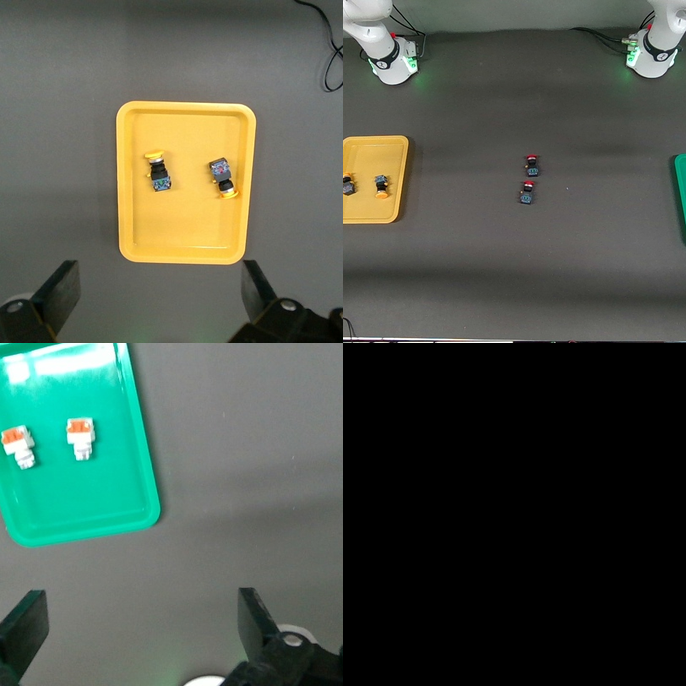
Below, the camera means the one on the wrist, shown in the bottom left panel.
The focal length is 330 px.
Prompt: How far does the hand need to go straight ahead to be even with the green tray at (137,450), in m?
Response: approx. 0.353 metres

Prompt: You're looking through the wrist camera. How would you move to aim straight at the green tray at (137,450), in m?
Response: left by 0.032 metres; up by 0.089 metres

